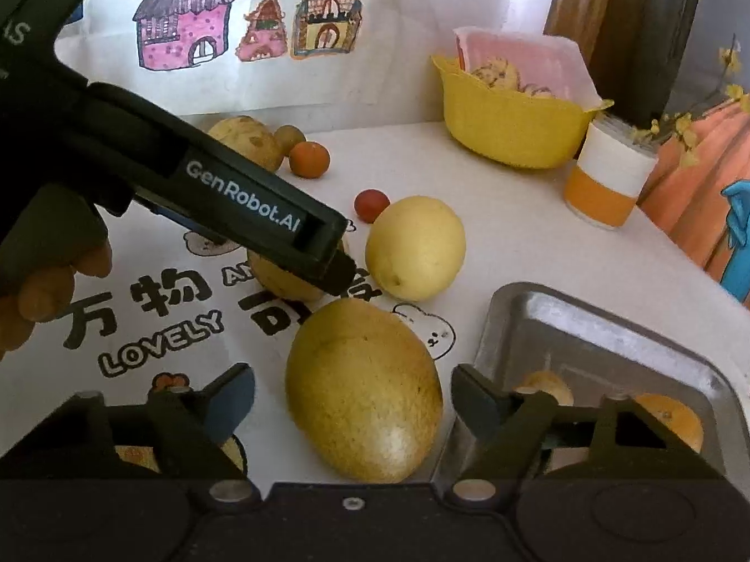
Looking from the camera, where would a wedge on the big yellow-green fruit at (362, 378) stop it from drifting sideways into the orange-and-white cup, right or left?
Right.
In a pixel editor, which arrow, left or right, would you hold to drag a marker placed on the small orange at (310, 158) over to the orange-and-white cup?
Right.
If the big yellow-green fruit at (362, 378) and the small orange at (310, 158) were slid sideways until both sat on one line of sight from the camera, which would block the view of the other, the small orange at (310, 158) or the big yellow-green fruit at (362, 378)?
The big yellow-green fruit.
